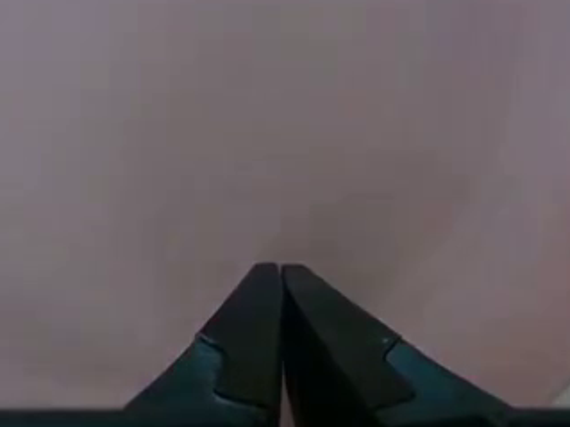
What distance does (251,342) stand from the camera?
0.239 ft

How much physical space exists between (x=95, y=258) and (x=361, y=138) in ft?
0.186

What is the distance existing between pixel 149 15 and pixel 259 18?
22mm

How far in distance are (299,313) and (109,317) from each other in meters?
0.044

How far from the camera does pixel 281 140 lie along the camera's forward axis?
0.112m

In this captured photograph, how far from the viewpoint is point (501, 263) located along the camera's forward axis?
4.49 inches

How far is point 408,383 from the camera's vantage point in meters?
0.065

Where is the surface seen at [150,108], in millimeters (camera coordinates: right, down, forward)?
(-26, -21, 111)

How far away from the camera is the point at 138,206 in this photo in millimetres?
111

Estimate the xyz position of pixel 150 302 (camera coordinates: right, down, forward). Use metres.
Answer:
(-0.026, 0.017, 0.111)

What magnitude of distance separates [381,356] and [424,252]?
1.87 inches

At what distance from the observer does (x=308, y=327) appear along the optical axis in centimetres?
8.2

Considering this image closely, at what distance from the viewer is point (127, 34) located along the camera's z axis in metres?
0.109

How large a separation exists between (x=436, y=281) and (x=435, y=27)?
0.161 feet

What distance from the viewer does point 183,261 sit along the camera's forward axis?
111 mm

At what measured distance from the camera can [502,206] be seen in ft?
0.379

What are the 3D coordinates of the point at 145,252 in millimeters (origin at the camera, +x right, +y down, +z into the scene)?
(-27, 8, 111)

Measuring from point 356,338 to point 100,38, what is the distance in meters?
0.075
